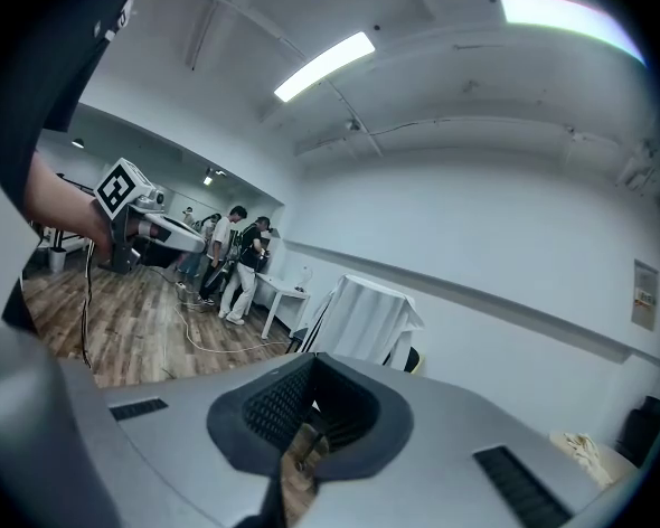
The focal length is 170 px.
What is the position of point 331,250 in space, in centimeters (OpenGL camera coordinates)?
(2.5, 19.9, -239.8)

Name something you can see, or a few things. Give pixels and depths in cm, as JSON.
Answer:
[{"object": "jacket", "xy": [366, 318], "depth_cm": 60.7}]

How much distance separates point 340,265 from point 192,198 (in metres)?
4.906

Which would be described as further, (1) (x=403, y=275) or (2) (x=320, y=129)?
(2) (x=320, y=129)

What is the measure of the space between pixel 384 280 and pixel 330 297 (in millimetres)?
1233

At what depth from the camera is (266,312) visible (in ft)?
10.366

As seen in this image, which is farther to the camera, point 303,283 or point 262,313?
point 262,313

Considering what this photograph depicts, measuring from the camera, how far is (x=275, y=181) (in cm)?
313.3

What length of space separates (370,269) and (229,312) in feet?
6.972

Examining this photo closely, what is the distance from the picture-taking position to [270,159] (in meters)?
2.902

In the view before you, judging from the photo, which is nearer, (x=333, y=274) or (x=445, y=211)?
(x=445, y=211)

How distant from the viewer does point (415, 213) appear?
5.764 feet

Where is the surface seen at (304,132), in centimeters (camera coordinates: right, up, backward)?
(-42.7, 239.3, -263.2)

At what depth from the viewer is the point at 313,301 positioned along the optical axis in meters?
2.466

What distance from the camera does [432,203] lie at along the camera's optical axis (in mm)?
1657

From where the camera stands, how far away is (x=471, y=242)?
1.331 m

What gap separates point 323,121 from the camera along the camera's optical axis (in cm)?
224.7

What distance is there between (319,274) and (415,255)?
4.534ft
